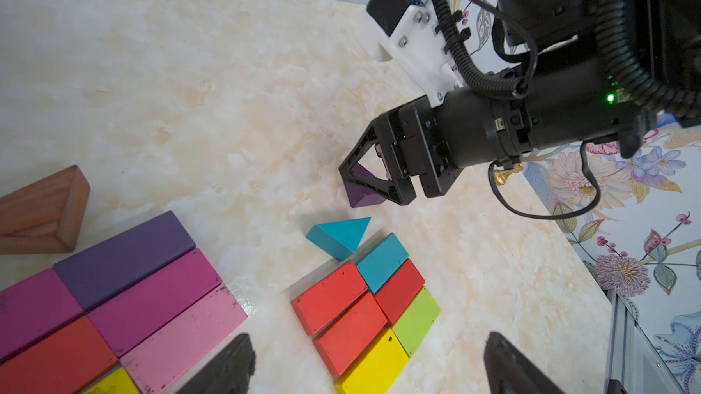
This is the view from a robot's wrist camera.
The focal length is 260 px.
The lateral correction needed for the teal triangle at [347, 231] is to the left.
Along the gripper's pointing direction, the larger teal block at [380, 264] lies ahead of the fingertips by 0.139 m.
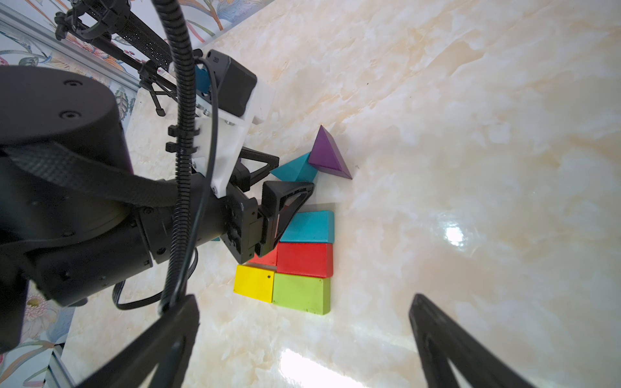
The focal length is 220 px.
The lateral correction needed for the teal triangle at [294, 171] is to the left.
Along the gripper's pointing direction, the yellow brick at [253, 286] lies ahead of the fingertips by 0.112 m.
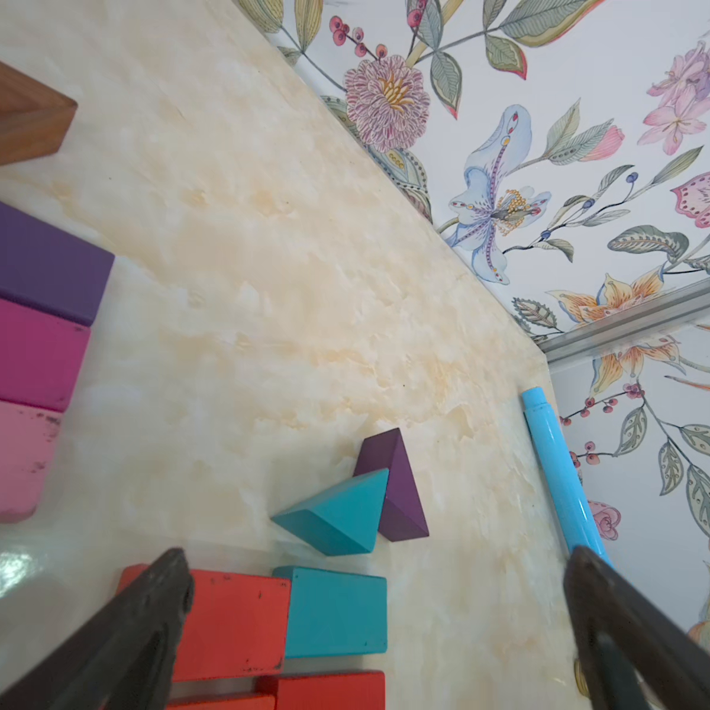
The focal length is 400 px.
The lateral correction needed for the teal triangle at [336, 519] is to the left.
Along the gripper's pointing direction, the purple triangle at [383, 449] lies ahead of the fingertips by 0.115 m.
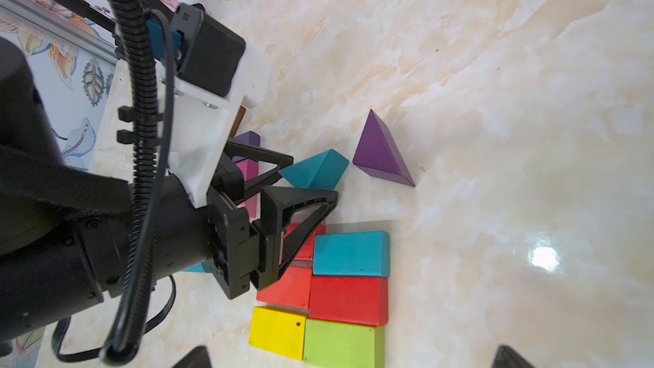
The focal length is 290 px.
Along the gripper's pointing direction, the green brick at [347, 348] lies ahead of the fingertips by 0.075 m.
